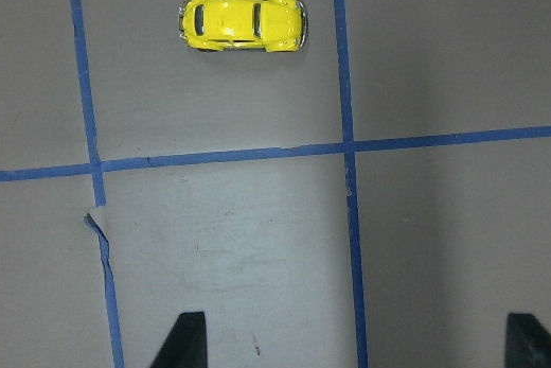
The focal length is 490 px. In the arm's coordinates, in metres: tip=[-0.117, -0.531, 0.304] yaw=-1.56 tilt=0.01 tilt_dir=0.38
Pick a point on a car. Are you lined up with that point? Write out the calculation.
Car: pixel (216, 23)
Where the gripper would land: (329, 178)
Gap right in the image ~ -0.097 m
Gap up in the image ~ 0.141 m
Image right, in the arm's axes = (cos(yaw), sin(yaw)) = (cos(-1.56), sin(-1.56)) = (0.011, -1.000)
Image up, in the arm's axes = (-sin(yaw), cos(yaw)) = (1.000, 0.011)
Move = gap right * image right + gap up * image up = -0.097 * (0.011, -1.000) + 0.141 * (1.000, 0.011) = (0.140, 0.099) m
Target = tip + move = (-0.117, -0.531) + (0.140, 0.099) = (0.023, -0.432) m
Length of the move = sqrt(0.140**2 + 0.099**2) = 0.171 m
Lined up (within 0.02 m)? 0.171 >= 0.02, so no
